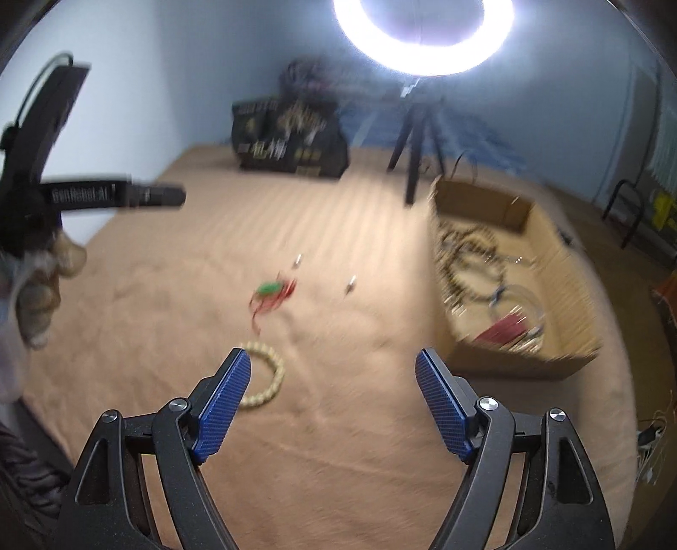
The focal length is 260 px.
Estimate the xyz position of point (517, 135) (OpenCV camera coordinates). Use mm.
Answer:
(1152, -906, 1220)

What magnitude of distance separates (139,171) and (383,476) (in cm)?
73.3

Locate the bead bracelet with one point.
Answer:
[264,375]

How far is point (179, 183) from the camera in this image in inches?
19.04

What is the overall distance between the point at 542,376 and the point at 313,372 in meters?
0.218

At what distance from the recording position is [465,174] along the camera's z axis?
0.495 metres

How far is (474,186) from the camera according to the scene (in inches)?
12.77

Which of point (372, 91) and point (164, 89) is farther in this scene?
point (372, 91)

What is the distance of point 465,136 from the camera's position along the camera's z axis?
0.780 meters

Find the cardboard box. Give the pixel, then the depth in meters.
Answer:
(526, 365), 0.161 meters

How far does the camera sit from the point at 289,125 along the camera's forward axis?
0.413 m

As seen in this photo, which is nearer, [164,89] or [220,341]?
[220,341]

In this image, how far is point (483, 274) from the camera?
281mm

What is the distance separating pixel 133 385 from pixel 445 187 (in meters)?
0.457

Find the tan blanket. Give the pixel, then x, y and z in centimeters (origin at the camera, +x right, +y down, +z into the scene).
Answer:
[168,275], at (-22.3, 0.0, 29.2)

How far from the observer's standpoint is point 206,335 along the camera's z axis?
0.236 metres

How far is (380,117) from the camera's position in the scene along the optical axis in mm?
861

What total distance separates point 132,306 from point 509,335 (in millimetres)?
403

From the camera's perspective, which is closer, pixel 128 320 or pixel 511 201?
pixel 128 320

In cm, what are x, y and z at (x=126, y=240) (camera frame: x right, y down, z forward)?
(-37.6, -6.4, 35.1)
